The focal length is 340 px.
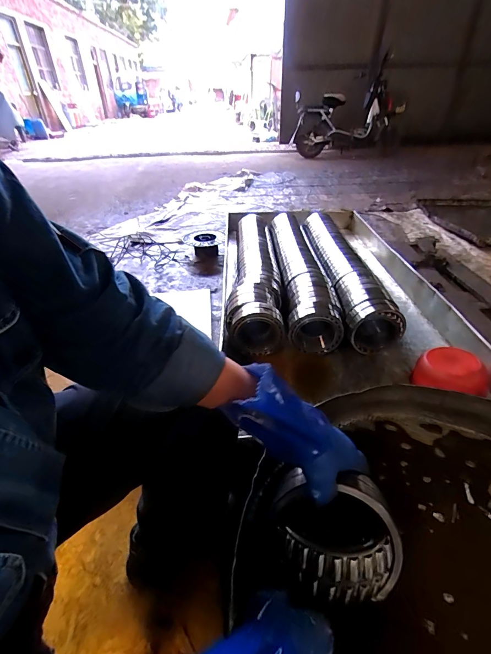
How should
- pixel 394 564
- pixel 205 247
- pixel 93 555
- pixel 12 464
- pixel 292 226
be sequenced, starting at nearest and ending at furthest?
pixel 12 464, pixel 394 564, pixel 93 555, pixel 292 226, pixel 205 247

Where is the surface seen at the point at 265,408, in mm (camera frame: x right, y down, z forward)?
(20, 80, 332)

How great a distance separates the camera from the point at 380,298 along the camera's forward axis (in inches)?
35.64

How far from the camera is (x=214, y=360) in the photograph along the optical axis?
36.4cm

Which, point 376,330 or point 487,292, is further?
point 487,292

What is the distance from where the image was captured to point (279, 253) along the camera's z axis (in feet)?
4.120

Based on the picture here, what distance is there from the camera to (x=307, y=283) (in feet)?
3.213

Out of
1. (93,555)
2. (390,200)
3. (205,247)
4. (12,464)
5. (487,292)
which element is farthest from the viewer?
(390,200)

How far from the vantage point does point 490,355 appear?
781 millimetres

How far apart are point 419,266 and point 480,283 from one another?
210 mm

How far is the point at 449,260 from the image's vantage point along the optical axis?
1.327 meters

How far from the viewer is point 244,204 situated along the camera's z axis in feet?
7.599

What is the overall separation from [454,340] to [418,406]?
17.25 inches

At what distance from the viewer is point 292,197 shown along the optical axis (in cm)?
238.1

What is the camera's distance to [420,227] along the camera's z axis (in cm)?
178.7

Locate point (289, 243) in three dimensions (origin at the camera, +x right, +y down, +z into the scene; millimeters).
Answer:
(170, -326, 1307)

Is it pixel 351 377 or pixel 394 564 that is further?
pixel 351 377

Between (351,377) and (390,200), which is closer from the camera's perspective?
(351,377)

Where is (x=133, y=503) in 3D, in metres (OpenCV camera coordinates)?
(-0.240, 0.379, 0.722)

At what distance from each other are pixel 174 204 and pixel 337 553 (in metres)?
2.366

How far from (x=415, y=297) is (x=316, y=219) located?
1.778 feet

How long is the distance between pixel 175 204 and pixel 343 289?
173.2 cm

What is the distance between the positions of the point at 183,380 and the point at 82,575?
0.574 m
